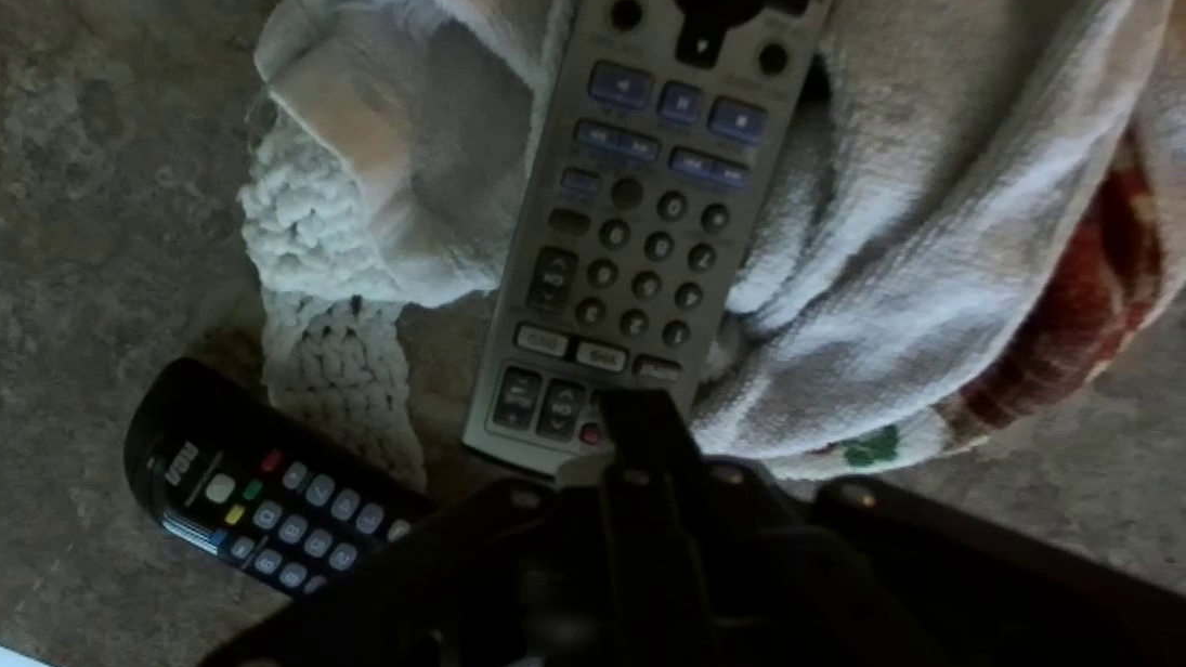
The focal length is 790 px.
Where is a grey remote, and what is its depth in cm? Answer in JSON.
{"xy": [650, 194], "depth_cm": 16.7}
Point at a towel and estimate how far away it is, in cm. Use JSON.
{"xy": [926, 217], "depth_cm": 17.4}
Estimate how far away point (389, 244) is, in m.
0.188
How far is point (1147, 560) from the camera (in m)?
0.275
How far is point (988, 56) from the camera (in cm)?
16.4
